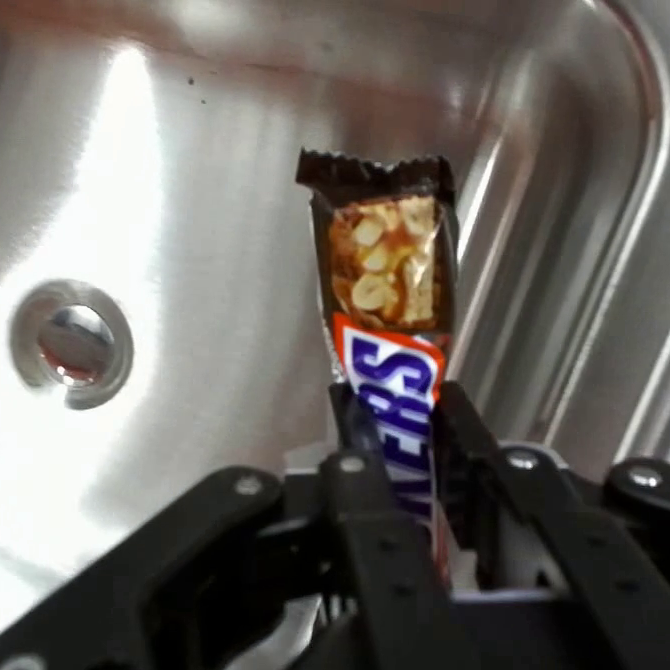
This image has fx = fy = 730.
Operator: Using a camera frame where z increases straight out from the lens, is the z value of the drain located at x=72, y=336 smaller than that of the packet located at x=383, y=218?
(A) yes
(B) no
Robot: B
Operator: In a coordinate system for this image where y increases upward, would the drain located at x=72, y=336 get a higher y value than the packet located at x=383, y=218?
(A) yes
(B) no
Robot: B
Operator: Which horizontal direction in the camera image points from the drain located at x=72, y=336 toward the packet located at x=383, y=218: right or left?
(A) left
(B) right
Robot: B
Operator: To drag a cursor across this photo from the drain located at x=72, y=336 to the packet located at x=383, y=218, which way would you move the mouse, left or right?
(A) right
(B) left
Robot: A
